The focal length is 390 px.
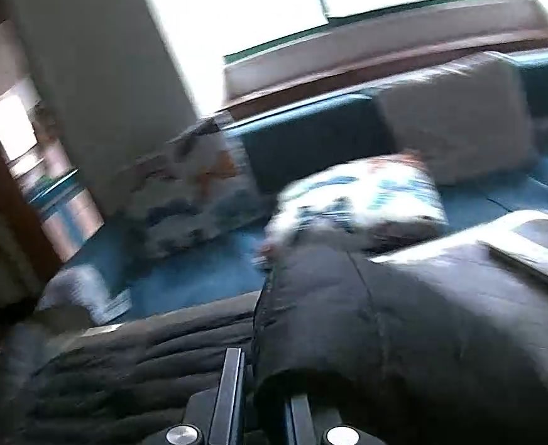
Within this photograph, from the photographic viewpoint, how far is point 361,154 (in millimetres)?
1568

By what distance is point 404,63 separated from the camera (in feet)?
5.684

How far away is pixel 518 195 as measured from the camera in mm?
1140

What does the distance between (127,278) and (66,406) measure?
117.0 centimetres

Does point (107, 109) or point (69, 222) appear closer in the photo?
point (107, 109)

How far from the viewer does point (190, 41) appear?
6.084ft

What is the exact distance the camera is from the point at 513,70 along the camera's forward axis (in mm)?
1304

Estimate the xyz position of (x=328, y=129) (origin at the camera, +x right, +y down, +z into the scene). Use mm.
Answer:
(231, -393, 1585)

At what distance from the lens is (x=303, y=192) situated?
4.733ft

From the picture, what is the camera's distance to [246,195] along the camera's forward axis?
5.403ft

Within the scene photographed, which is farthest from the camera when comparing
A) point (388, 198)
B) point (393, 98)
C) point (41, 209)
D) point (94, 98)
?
point (41, 209)

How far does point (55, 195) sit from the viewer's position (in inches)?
111.22

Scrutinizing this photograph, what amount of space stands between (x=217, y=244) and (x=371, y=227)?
699mm

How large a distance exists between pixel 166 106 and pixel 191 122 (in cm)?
14.5

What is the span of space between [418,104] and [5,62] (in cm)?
240.4

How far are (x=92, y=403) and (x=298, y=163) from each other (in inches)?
52.91

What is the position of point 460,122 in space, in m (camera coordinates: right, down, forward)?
(0.739, -0.408, 1.372)

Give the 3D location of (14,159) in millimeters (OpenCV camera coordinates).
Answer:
(-1763, -468, 2193)

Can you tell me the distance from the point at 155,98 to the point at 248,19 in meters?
0.894

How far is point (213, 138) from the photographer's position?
1617mm

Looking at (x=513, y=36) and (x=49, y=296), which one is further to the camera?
(x=513, y=36)

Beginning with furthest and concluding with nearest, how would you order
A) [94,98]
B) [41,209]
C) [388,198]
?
[41,209], [94,98], [388,198]

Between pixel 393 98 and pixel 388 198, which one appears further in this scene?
pixel 393 98
